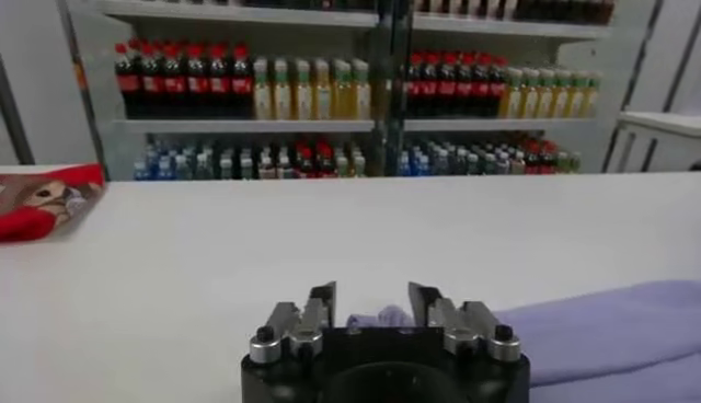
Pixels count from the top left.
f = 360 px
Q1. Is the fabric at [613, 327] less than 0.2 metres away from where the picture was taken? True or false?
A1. False.

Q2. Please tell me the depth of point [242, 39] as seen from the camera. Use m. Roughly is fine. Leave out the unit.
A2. 1.4

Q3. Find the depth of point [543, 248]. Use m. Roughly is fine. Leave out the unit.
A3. 0.4

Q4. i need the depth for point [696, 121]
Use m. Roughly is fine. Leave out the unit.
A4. 1.2

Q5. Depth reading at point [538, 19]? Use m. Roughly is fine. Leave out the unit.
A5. 1.4

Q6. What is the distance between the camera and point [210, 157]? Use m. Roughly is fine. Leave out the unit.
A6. 1.3

